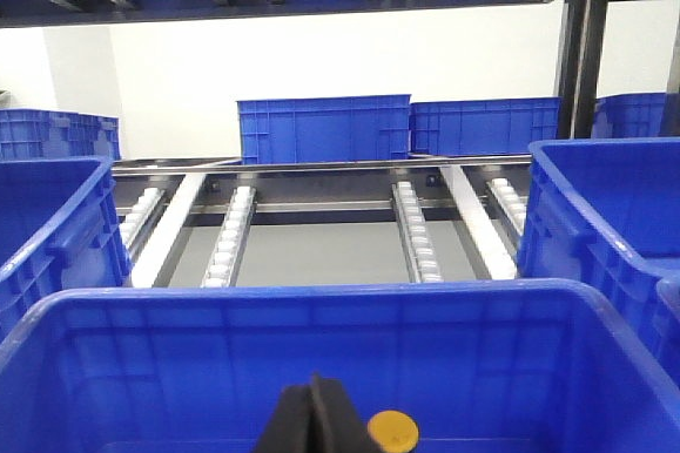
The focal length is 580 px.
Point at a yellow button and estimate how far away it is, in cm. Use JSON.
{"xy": [391, 428], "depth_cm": 43.5}
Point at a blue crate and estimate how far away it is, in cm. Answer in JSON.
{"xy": [363, 128], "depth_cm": 146.3}
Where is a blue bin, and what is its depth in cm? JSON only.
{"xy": [122, 401], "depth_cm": 51.0}
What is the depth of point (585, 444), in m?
0.434
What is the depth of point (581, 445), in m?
0.441
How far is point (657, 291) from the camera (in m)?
0.429
